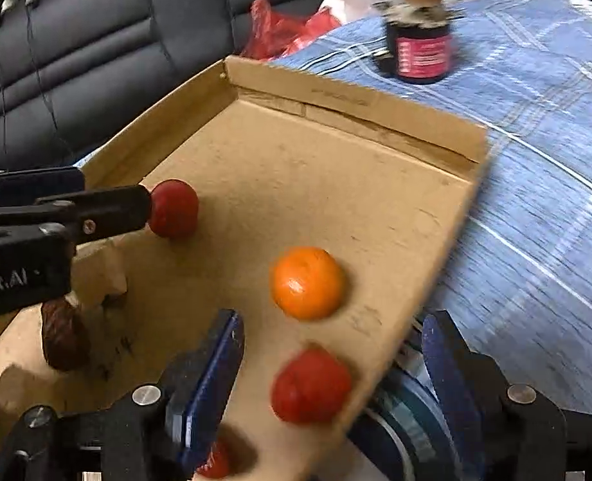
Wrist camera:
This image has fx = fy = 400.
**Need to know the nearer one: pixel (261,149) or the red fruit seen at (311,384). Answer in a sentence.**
Weighing pixel (261,149) against the red fruit seen at (311,384) for camera distance, the nearer is the red fruit seen at (311,384).

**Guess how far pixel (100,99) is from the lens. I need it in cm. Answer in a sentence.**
The distance from the camera to pixel (100,99) is 93.0 centimeters.

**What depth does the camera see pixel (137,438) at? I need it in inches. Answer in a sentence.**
Looking through the camera, pixel (137,438) is about 2.6 inches away.

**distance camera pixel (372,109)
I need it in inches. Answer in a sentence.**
Relative to the camera, pixel (372,109) sits at a depth of 9.1 inches.

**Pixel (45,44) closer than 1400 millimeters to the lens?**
yep

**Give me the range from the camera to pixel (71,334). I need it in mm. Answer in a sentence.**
From the lens, pixel (71,334) is about 171 millimeters away.

